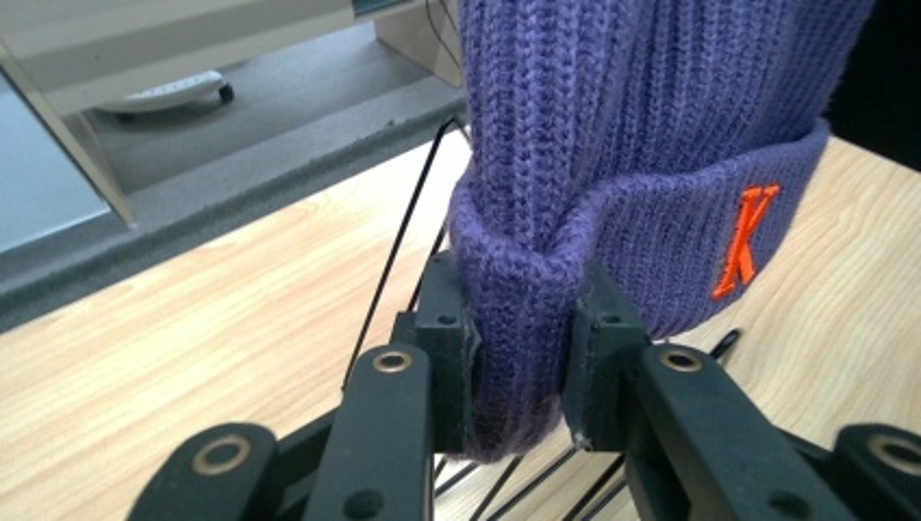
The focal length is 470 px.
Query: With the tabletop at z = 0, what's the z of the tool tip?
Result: 0.210 meters
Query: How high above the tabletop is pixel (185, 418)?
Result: 0.000 meters
